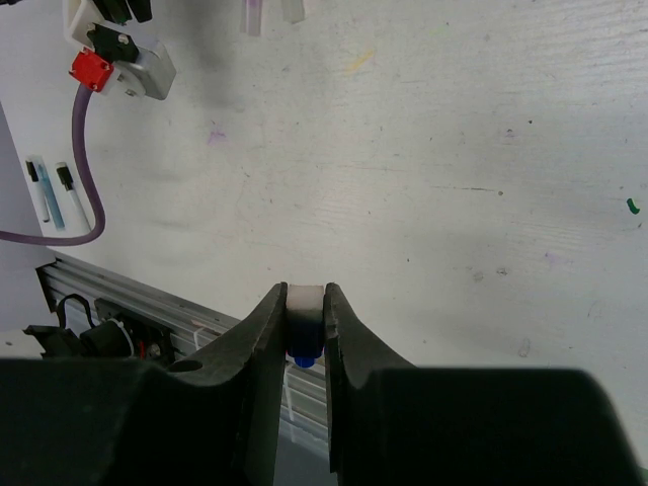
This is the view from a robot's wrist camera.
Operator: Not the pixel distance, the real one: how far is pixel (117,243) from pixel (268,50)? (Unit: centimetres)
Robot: They're about 37.3 cm apart.
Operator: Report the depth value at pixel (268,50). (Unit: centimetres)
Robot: Estimated at 29.3 cm.
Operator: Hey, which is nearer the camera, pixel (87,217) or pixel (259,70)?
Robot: That would be pixel (259,70).
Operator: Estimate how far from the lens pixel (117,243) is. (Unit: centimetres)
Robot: I'd say 54.0 cm.
